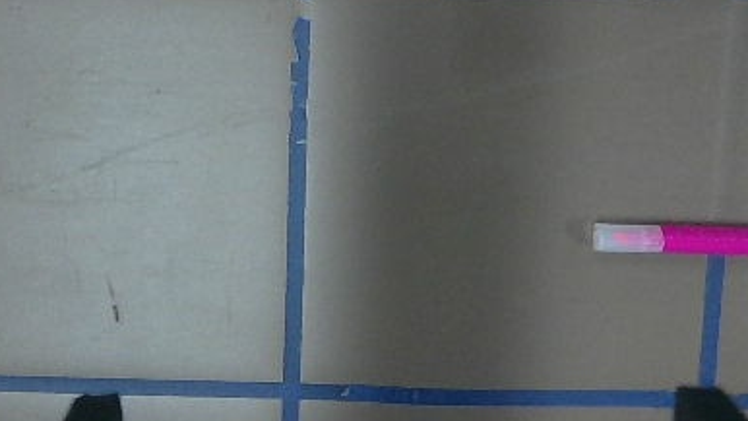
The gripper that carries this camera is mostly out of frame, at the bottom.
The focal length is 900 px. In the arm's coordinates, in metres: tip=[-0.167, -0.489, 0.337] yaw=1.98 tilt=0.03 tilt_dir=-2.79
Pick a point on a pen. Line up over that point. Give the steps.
Pen: pixel (710, 243)
Where the gripper would land: (349, 136)
Gap right in the image ≈ 0.201 m
Gap up in the image ≈ -0.062 m
Image right, in the arm's axes = (cos(yaw), sin(yaw)) = (cos(1.98), sin(1.98)) = (-0.398, 0.917)
Image up, in the arm's axes = (-sin(yaw), cos(yaw)) = (-0.917, -0.398)
Move = gap right × image right + gap up × image up = 0.201 × (-0.398, 0.917) + (-0.062) × (-0.917, -0.398) = (-0.023, 0.209) m
Goal = tip + move = (-0.167, -0.489) + (-0.023, 0.209) = (-0.190, -0.280) m
Distance to move = √((-0.023)² + 0.209²) = 0.210 m
Lined up before the move (within 0.02 m)? 0.210 ≥ 0.02, so no
